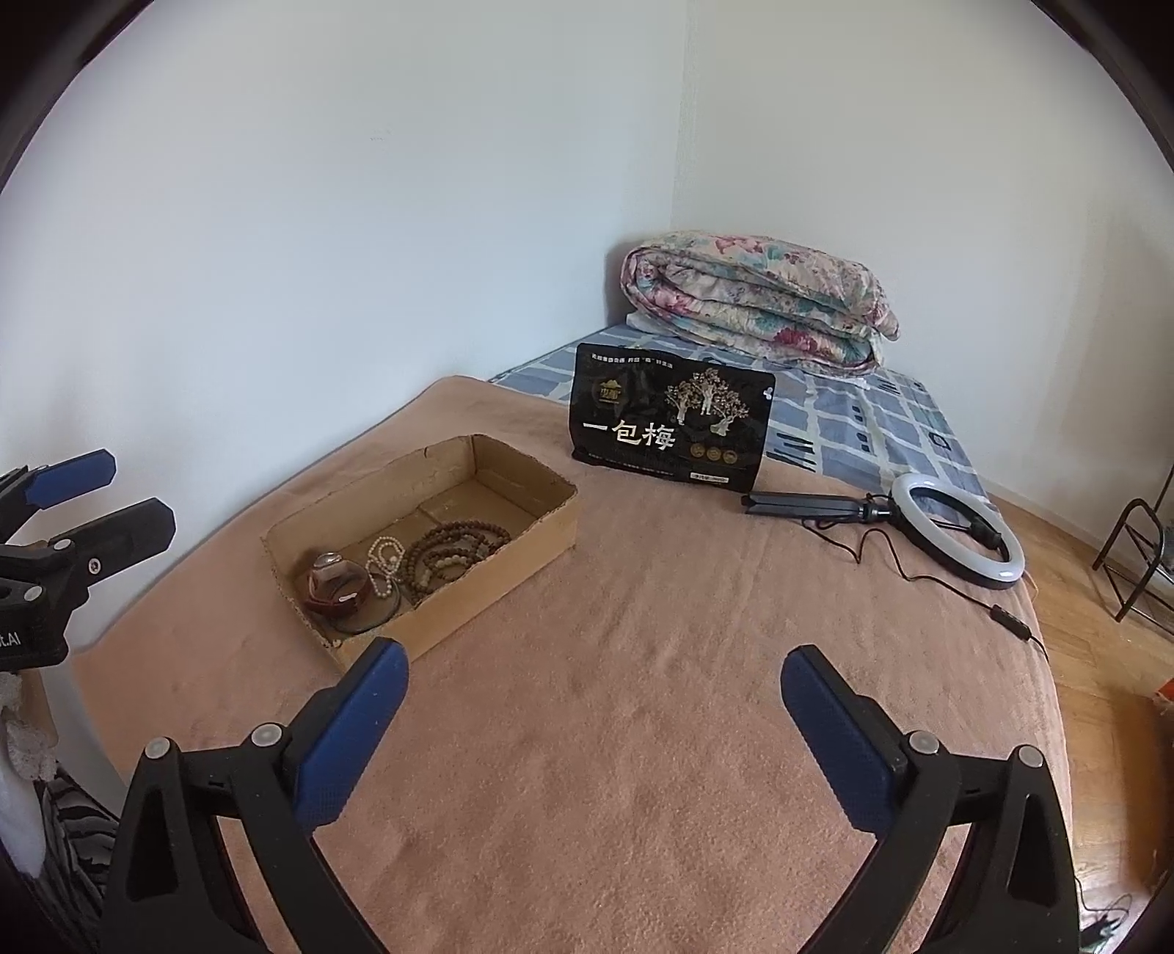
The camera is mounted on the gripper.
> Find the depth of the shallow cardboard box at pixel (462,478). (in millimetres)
about 499 mm
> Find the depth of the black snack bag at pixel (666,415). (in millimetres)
about 517 mm
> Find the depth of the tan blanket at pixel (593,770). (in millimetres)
about 261 mm
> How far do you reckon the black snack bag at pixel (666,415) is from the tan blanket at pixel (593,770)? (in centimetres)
about 39.0 cm
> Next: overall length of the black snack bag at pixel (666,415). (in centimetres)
about 23.3 cm
